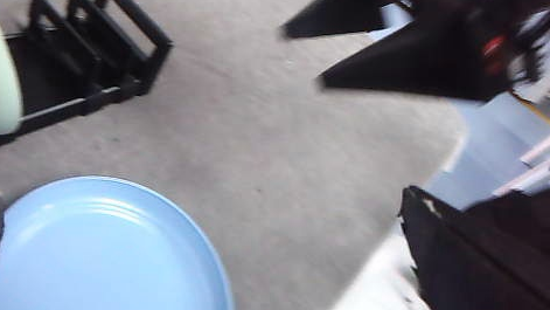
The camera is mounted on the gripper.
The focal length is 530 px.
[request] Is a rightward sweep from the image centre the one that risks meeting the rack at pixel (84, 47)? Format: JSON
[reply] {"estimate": "no"}
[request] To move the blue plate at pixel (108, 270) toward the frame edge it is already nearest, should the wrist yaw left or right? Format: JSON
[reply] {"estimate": "right"}
